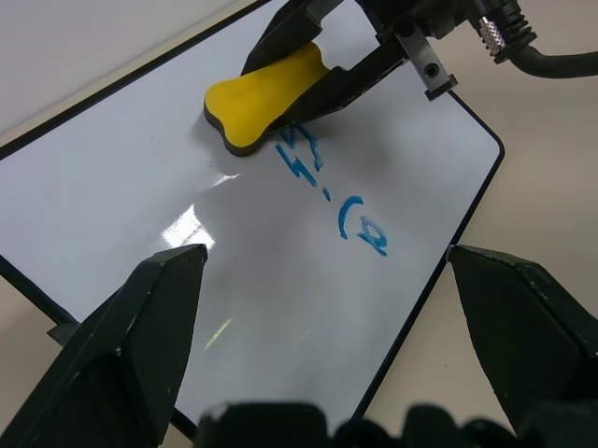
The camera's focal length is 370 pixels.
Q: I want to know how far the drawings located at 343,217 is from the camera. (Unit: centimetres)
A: 19.0 cm
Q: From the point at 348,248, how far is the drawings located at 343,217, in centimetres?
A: 1.7 cm
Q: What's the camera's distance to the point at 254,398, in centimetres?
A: 14.5 cm
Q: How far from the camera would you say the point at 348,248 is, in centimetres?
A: 18.5 cm
